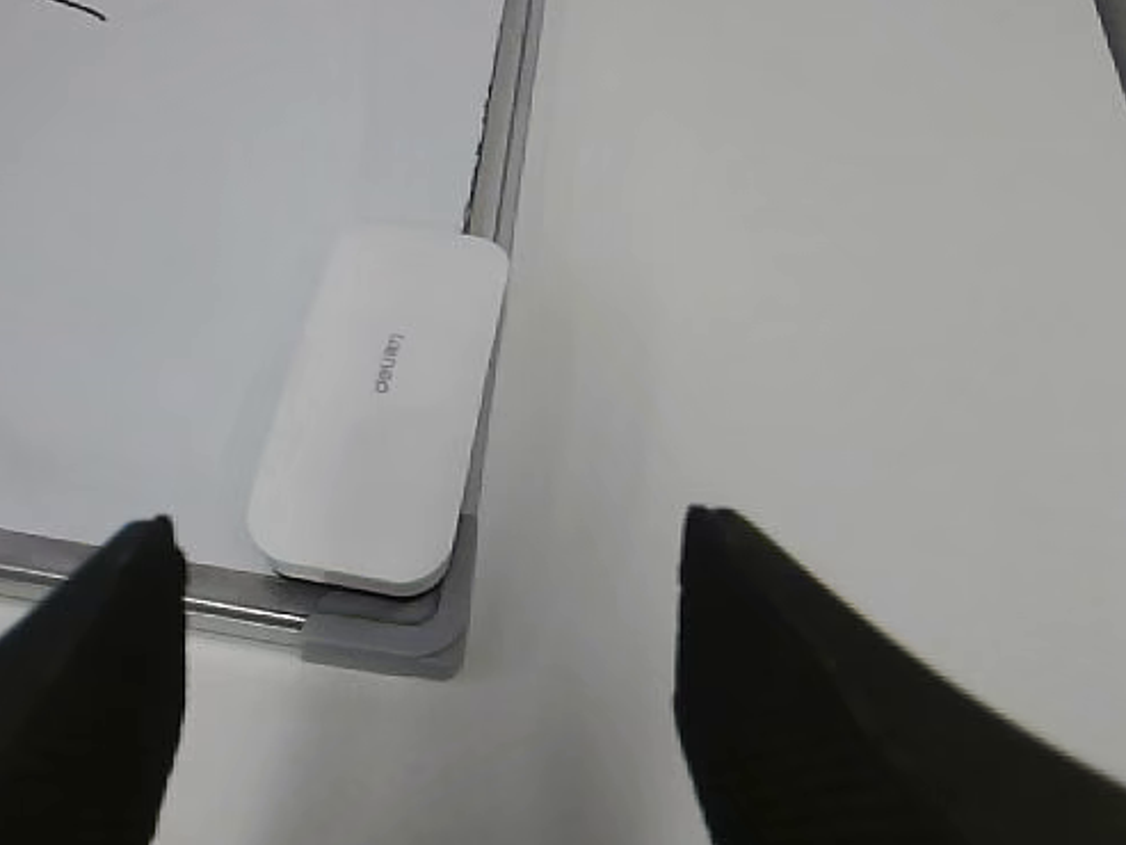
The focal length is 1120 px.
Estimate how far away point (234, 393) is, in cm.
37.5
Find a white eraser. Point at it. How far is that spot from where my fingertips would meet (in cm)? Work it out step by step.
Where the fingertips would meet: at (428, 588), depth ≈ 12.1 cm
White eraser: at (382, 407), depth ≈ 34.3 cm
Ahead = object depth − fingertip depth = 34.3 − 12.1 = 22.2 cm
Right of the fingertips ≈ -1.6 cm
Down from the fingertips ≈ -0.9 cm
Total distance = √(ahead² + right² + down²) = √(22.2² + (-1.6)² + (-0.9)²) = 22.3 cm
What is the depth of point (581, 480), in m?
0.38
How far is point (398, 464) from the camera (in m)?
0.33
